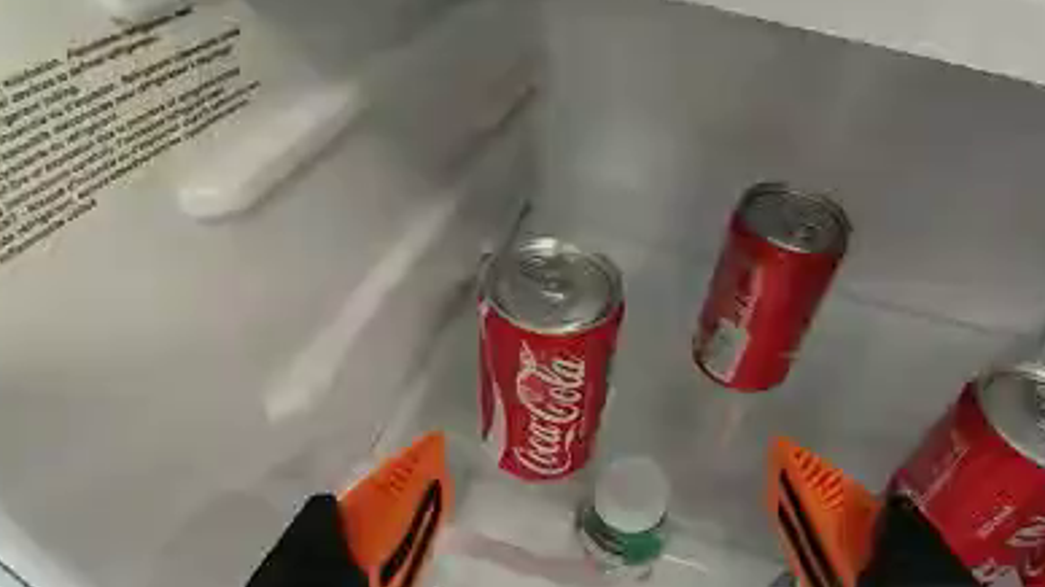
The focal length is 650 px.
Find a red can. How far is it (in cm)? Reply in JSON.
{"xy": [545, 378], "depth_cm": 25.0}
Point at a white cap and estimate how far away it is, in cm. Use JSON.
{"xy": [623, 502], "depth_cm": 34.5}
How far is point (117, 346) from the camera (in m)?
0.152
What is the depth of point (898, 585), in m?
0.121
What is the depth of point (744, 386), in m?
0.355
